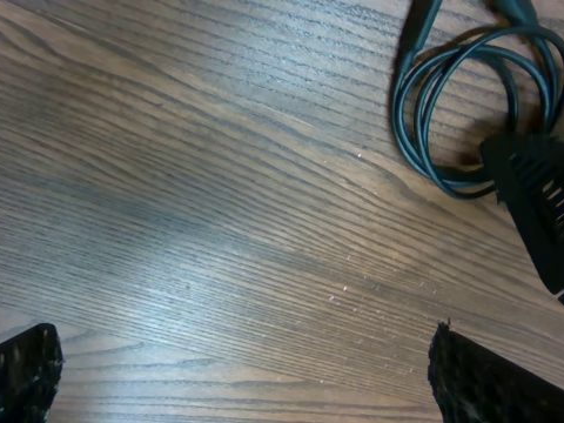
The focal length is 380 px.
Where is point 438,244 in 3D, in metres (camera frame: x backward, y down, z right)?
(-0.253, 0.021, 0.100)

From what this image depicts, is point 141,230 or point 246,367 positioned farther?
point 246,367

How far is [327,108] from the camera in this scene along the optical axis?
8.01 inches

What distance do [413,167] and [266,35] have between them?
111 millimetres

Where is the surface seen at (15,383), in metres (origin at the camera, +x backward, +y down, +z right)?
(-0.073, 0.035, -0.054)

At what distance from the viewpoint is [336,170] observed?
21.8 cm

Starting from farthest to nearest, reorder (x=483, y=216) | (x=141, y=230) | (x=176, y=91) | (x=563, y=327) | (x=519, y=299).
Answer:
(x=563, y=327)
(x=519, y=299)
(x=483, y=216)
(x=141, y=230)
(x=176, y=91)

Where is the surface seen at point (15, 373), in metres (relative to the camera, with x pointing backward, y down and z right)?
(-0.073, 0.033, -0.054)

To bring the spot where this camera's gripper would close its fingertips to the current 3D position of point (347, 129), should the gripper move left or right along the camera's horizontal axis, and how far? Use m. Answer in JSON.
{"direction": "right", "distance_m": 0.044}

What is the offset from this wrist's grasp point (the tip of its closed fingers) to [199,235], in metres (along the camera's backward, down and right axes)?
(-0.121, -0.020, -0.039)

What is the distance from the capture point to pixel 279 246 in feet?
0.75

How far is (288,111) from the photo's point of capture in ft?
0.66

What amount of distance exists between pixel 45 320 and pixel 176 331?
7.9cm

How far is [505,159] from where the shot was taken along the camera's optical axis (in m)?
0.20

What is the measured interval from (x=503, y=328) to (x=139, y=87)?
0.30 meters

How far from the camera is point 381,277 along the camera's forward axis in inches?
9.99

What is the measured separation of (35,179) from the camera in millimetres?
185

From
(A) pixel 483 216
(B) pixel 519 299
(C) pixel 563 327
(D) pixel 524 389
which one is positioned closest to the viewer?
(D) pixel 524 389

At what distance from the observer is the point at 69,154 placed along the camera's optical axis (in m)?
0.18

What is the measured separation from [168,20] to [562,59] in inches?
8.16

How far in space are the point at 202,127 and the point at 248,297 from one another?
0.359 ft

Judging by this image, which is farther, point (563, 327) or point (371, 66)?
point (563, 327)

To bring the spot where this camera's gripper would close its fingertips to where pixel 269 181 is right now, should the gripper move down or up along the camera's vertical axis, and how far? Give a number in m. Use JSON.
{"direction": "up", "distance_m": 0.050}

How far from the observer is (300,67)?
192mm

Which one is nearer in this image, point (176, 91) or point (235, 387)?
point (176, 91)

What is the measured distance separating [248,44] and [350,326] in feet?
0.62

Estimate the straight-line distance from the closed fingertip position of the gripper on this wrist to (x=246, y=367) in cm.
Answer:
18.2
